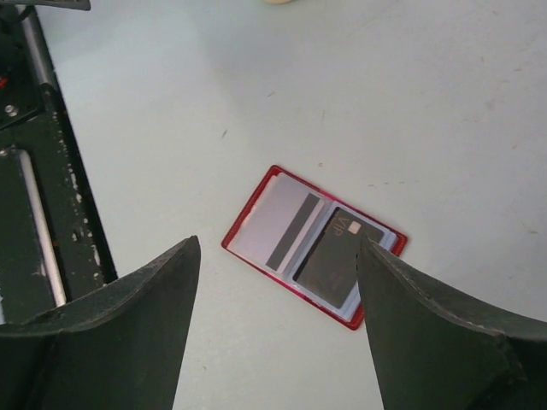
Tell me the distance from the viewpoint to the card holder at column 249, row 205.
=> About 384 millimetres from the camera.
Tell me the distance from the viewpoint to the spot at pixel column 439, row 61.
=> About 400 millimetres from the camera.
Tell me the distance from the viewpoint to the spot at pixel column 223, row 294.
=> About 373 millimetres from the camera.
